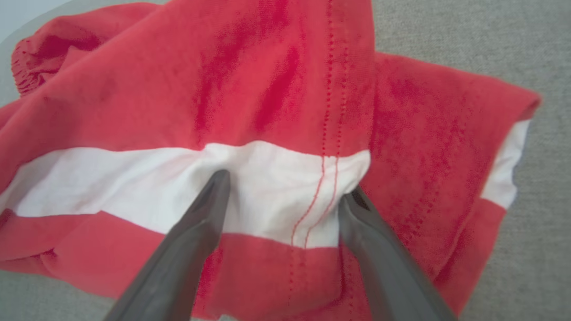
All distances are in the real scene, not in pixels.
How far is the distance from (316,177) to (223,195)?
0.036 meters

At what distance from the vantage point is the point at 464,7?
0.125 meters

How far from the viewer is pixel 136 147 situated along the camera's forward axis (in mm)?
127

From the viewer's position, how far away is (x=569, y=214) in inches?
3.21

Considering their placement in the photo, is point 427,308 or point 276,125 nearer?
point 427,308

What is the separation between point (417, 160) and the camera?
3.78 inches

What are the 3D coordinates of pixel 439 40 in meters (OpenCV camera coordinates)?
(0.075, -0.058, 0.122)

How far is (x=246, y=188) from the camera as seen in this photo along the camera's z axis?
4.23 inches

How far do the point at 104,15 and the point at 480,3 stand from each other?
21.3 centimetres

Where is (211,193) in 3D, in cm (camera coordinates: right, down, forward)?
(-2.7, 1.2, 9.4)

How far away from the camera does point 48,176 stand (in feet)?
0.453

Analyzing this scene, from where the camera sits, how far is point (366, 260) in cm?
7.2

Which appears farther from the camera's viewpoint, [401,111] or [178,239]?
[401,111]

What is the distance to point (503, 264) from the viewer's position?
0.084 metres

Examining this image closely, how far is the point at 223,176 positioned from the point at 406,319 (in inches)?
3.04

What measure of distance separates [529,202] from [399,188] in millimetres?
45

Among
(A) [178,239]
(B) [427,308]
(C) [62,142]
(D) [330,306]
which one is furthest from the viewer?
(C) [62,142]

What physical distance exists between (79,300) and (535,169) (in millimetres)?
234

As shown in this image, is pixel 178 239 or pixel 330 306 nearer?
pixel 178 239

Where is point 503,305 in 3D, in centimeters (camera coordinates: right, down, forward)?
(7.4, 4.9, 8.0)

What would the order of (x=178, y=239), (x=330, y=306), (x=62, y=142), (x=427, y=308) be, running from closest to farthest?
(x=427, y=308) → (x=178, y=239) → (x=330, y=306) → (x=62, y=142)

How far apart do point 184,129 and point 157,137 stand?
1.5cm

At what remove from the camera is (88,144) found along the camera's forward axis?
0.437 feet
